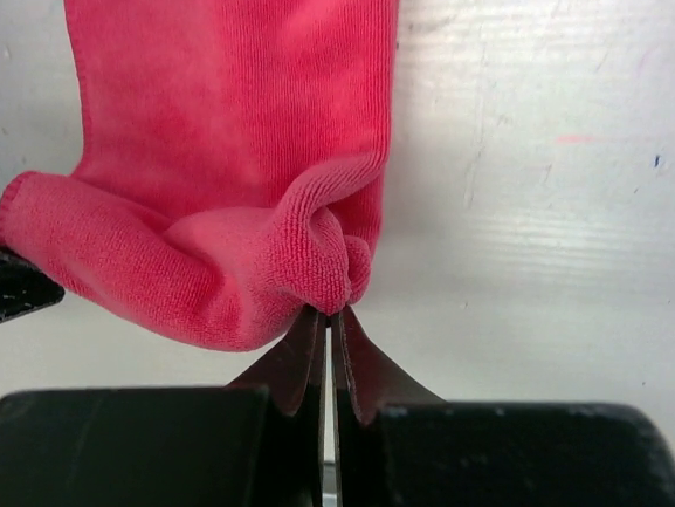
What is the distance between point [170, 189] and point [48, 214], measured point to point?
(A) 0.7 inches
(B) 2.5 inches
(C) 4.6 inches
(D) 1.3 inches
B
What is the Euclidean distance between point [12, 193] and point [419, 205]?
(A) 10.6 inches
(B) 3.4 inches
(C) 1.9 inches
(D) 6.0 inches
D
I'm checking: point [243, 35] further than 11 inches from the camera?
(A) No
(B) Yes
A
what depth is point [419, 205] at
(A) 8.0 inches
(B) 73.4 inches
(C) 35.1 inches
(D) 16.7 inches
A
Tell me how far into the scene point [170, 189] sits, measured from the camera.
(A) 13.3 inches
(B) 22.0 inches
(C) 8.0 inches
C
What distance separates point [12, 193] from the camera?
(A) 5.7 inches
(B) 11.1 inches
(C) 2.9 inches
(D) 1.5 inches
A
